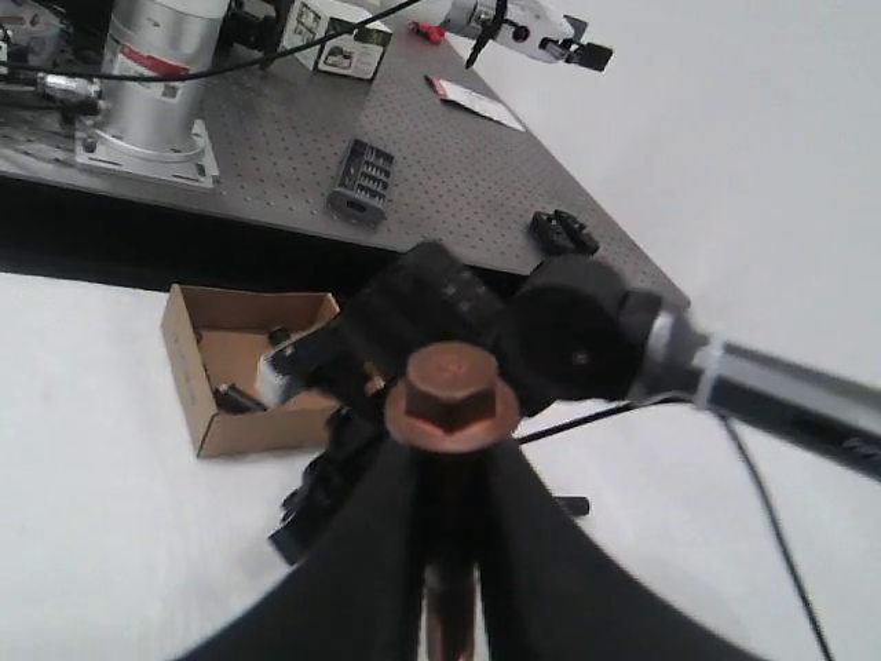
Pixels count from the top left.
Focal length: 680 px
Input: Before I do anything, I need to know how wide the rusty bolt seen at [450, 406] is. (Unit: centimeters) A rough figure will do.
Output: Somewhere near 2 centimeters.
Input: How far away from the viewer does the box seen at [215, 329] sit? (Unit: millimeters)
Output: Estimated at 613 millimeters.
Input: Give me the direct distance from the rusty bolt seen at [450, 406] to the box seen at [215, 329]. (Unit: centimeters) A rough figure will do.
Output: My estimate is 56 centimeters.
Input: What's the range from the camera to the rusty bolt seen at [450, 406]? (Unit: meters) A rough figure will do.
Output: Roughly 0.09 meters from the viewpoint.
